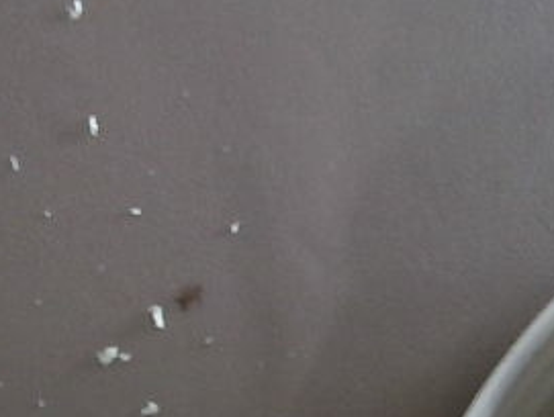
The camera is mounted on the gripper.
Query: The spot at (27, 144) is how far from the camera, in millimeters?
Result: ~155 mm
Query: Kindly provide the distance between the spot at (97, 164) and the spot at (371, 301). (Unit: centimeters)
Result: ~5.2 cm
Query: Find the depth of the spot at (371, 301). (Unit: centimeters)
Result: ~16.4 cm
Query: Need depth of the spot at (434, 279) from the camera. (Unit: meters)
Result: ~0.167 m
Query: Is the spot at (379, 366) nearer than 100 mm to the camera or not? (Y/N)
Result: N
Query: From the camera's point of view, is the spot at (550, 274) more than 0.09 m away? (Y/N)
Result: Y
